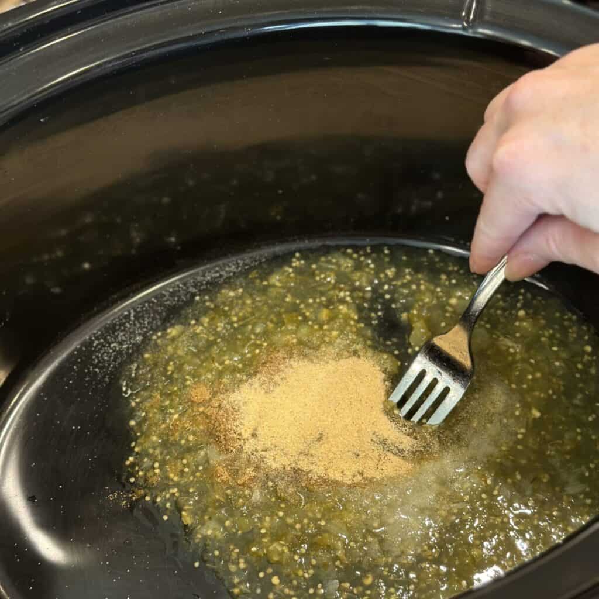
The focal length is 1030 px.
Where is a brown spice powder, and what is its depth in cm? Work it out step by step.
Position in the image: (319, 422)
Opposite edges: (222, 406), (413, 440)
Apparent span = sqrt((413 - 222)^2 + (440 - 406)^2) = 194 px
Physical span: about 9.3 cm
Distance from the camera = focal length * physical span / apparent span = 1030 * 9.3 / 194 = 49.4 cm
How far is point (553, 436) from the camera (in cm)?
49.0
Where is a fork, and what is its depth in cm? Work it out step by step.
Position in the image: (445, 361)
Opposite edges: (412, 420), (506, 255)
Apparent span = sqrt((506 - 412)^2 + (420 - 255)^2) = 190 px
Physical span: about 9.1 cm
Distance from the camera = focal length * physical span / apparent span = 1030 * 9.1 / 190 = 49.3 cm
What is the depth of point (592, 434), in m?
0.491
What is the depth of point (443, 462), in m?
0.480
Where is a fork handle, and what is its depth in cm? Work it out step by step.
Position in the image: (483, 295)
Opposite edges: (464, 327), (506, 256)
Apparent span = sqrt((506 - 464)^2 + (327 - 256)^2) = 82 px
Physical span: about 3.9 cm
Distance from the camera = focal length * physical span / apparent span = 1030 * 3.9 / 82 = 49.0 cm
